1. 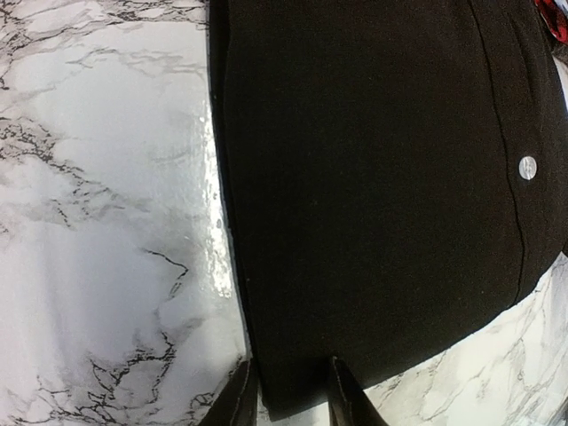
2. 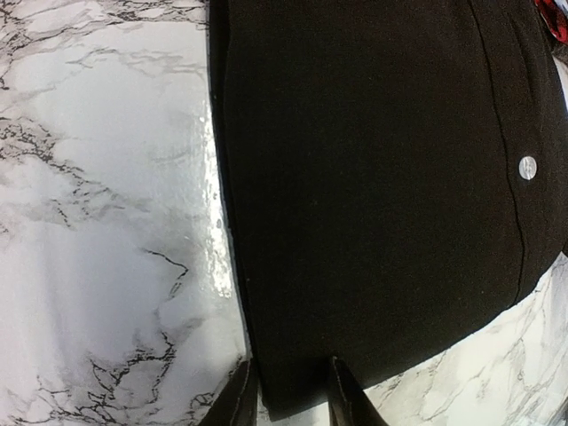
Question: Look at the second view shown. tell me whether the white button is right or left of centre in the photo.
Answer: right

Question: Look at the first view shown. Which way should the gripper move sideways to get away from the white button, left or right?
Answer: left

